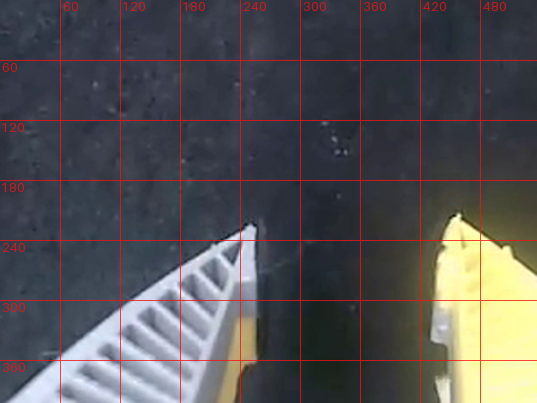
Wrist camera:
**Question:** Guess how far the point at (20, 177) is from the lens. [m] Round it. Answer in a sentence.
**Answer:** The camera is separated from the point at (20, 177) by 0.14 m.

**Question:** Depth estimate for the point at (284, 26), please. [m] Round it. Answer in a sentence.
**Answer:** The camera is separated from the point at (284, 26) by 0.14 m.

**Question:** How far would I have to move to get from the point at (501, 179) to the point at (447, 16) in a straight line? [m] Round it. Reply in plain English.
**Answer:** Straight-line distance, the point at (501, 179) to the point at (447, 16): 0.03 m.

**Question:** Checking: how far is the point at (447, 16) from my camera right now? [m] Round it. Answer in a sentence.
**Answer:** Relative to the camera, the point at (447, 16) sits at a depth of 0.13 m.

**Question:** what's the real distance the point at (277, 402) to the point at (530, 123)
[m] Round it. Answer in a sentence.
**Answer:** The estimated distance from the point at (530, 123) to the point at (277, 402) is 0.06 m.

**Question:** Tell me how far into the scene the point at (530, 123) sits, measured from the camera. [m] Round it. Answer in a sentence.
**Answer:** From the viewpoint of this photo, the point at (530, 123) is 0.13 m away.

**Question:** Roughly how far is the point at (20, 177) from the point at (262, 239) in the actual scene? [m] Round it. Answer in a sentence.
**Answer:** The direct distance between the point at (20, 177) and the point at (262, 239) works out to 0.04 m.

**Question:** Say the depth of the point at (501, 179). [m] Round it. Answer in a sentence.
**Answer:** In this image, the depth of the point at (501, 179) is roughly 0.13 m.

